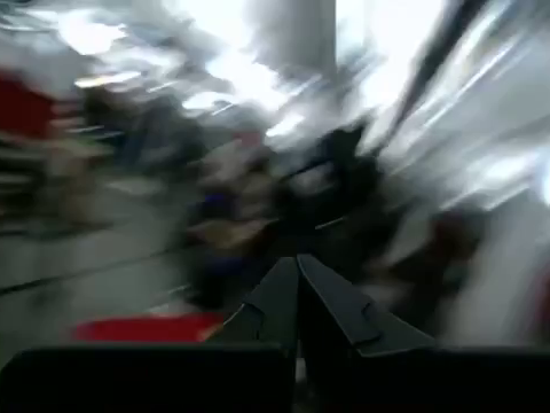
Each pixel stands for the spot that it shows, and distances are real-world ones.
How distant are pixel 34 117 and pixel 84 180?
0.688 meters

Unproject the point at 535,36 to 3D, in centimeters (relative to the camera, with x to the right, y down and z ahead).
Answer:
(221.2, -144.6, 320.9)

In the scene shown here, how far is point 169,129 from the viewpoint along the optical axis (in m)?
4.074

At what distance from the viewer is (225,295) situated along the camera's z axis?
2.423 meters

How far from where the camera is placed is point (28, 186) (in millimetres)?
2326

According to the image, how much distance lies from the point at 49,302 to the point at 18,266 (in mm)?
479

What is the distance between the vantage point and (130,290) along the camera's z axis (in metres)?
2.833

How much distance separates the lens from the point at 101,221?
395.7 cm

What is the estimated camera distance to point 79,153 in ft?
6.385

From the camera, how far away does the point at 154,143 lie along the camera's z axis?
401.7cm

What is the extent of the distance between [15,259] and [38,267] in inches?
6.03

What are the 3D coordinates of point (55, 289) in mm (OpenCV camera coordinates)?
(-1476, 558, 2420)

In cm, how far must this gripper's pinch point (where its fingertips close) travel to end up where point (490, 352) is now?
7.5

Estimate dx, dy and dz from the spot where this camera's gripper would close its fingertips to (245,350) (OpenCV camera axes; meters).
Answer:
(-0.009, -0.006, -0.073)

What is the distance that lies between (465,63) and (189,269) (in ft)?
9.947

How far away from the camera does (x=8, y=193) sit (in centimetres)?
220.1

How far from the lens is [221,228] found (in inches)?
93.44

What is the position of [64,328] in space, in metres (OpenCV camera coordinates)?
(-1.194, 0.692, 2.042)

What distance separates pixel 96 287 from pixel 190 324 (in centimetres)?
234.7
